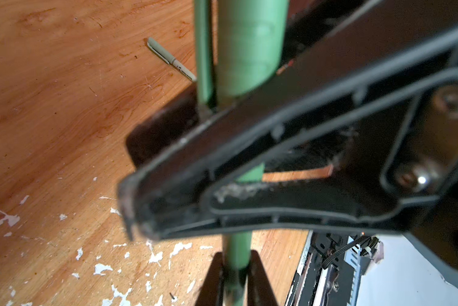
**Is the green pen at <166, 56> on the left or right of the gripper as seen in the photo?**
Left

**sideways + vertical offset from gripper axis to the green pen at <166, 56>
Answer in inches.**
Left 4.7 in; up 2.1 in

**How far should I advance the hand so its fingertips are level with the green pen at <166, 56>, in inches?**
13.7 in

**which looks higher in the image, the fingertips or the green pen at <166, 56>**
The green pen at <166, 56>

